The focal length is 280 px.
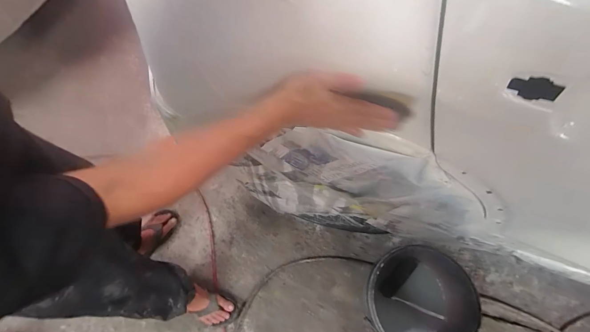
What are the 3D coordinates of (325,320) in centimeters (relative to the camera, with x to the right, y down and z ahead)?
(11.3, 57.1, 102.8)

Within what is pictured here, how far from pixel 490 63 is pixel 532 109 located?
0.08 metres

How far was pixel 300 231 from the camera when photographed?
3.833ft

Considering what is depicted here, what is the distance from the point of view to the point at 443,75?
33.8 centimetres

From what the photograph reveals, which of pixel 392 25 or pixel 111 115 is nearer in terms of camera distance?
pixel 392 25

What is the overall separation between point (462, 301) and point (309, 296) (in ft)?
1.70

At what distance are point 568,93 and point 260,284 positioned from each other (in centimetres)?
103.0

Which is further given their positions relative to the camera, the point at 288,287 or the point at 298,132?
the point at 288,287

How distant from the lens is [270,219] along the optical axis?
3.880 feet

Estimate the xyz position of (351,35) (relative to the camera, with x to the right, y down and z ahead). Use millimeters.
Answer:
(70, -162, 344)

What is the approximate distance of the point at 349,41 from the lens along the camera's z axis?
34.9 cm

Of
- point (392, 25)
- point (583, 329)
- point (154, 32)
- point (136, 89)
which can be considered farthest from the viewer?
point (136, 89)

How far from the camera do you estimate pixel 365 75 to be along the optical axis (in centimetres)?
36.4

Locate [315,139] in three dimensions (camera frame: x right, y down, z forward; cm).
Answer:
(3.7, -4.8, 49.5)

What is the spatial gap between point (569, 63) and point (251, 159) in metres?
0.59

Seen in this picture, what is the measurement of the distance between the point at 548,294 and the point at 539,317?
101mm

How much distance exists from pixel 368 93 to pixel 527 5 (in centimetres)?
17.9

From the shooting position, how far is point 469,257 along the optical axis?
45.03 inches

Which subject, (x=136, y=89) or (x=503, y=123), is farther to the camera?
(x=136, y=89)

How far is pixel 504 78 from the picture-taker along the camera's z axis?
318 mm

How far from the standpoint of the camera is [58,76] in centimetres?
116.4

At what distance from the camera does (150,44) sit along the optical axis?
1.749 ft

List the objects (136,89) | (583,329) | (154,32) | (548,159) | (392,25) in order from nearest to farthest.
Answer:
1. (392,25)
2. (548,159)
3. (154,32)
4. (583,329)
5. (136,89)
